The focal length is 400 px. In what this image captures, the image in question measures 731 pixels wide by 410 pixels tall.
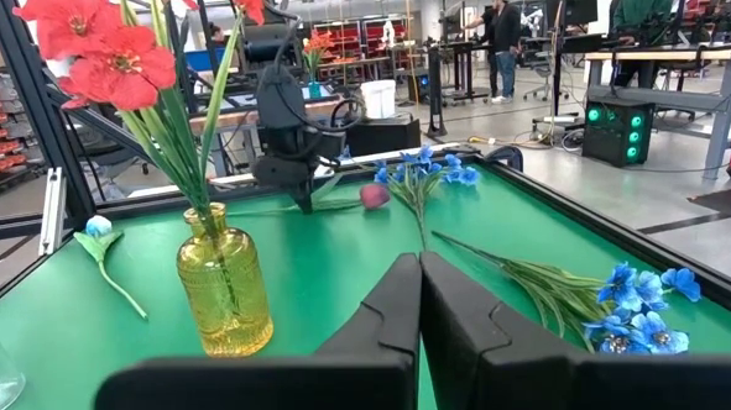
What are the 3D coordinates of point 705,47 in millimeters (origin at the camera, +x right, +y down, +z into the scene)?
(2206, -1022, 2540)

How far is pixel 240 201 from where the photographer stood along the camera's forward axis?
72.6 centimetres

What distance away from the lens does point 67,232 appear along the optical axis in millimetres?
666

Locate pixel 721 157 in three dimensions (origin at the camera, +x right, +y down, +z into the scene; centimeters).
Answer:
(235.8, -31.5, 259.0)

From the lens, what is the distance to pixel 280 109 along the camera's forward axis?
19.45 inches

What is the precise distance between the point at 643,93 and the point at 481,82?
2949 mm

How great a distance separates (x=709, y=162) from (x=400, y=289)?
345.7 cm

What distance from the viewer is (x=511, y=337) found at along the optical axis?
0.061 m

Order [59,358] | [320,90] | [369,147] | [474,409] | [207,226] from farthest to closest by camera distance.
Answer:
[369,147]
[320,90]
[59,358]
[207,226]
[474,409]

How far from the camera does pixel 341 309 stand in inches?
15.81

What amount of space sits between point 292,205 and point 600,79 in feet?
12.059

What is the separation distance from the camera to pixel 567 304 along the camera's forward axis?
353 mm

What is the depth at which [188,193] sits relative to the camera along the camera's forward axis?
301mm

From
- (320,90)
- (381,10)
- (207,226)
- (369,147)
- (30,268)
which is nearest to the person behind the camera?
(207,226)

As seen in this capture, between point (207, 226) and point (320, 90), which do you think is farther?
point (320, 90)

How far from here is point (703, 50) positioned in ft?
8.270

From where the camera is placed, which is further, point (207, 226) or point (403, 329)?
point (207, 226)

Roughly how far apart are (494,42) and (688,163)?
2.726 metres

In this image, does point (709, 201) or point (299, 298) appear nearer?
point (299, 298)

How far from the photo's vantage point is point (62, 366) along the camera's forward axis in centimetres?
37.0

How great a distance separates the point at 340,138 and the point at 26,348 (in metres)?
0.417

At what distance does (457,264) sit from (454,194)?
215 mm

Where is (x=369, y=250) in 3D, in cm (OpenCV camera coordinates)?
(0.5, 5.7, 50.6)
